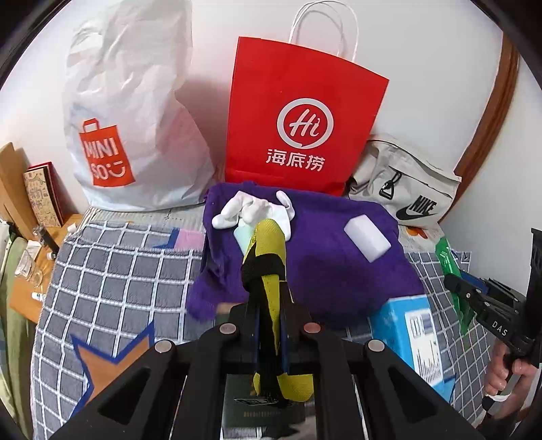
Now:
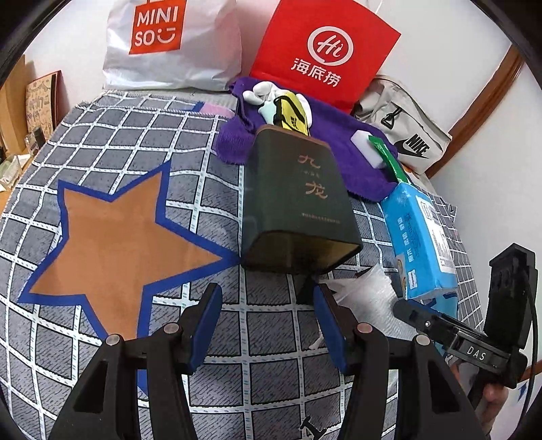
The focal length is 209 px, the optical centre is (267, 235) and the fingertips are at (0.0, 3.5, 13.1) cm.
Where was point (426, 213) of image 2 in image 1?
[415, 330]
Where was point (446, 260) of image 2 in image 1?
[432, 374]
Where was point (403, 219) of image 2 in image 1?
[388, 341]
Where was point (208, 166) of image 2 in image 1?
[184, 332]
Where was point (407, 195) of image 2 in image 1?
[393, 317]
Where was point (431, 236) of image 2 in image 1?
[415, 359]
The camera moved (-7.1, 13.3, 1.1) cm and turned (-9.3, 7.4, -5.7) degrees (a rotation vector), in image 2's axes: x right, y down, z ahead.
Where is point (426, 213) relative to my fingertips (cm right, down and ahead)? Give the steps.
Match in image 1: (415, 330)
Lens distortion: too large to triangulate
Depth by eye ≈ 22.8 cm
Right of the camera ≈ 22.2 cm
Down from the camera ≈ -3.0 cm
Offset = (right, down, depth) − fingertips = (22.2, -3.0, 22.8) − (0.0, 3.5, 13.1) = (22.2, -6.5, 9.7) cm
Between the fingers? no
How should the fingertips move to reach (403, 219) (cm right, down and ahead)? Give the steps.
Match in image 1: (388, 341)
Lens distortion: too large to triangulate
Depth by eye ≈ 23.9 cm
Right of the camera ≈ 18.3 cm
Down from the camera ≈ -2.2 cm
Offset = (right, down, depth) − fingertips = (18.3, -2.2, 23.9) − (0.0, 3.5, 13.1) = (18.3, -5.7, 10.8) cm
Between the fingers? no
